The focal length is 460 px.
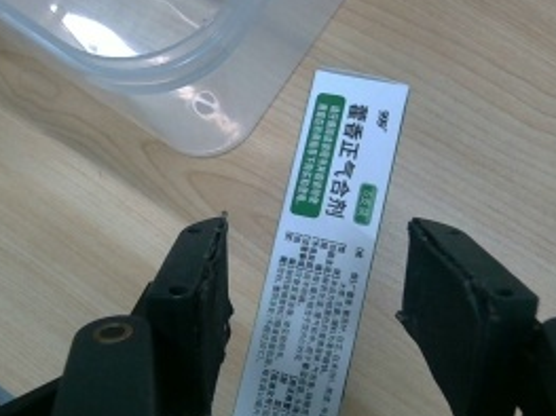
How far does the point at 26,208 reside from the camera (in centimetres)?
22.7

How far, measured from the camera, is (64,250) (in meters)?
0.22

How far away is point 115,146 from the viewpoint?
0.756ft

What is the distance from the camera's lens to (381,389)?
0.20 meters

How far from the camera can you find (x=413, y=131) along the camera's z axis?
22.4 centimetres

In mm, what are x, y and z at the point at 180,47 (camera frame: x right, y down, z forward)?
(-27, -44, 129)

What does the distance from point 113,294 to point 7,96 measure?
11.8 centimetres

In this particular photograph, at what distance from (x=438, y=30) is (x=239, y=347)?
0.18 meters

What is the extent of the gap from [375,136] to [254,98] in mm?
114

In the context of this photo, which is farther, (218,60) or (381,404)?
(381,404)

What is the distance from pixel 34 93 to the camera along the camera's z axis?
0.24 metres

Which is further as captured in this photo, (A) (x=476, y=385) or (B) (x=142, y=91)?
(B) (x=142, y=91)

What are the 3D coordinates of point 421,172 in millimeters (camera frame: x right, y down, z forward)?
(69, -17, 221)

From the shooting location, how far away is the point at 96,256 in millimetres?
221

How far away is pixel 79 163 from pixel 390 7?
17.5 centimetres

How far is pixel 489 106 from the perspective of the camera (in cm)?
22.4

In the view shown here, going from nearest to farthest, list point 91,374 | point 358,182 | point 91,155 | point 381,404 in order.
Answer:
point 91,374 → point 358,182 → point 381,404 → point 91,155

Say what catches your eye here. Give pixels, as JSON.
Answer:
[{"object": "box", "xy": [328, 265]}]
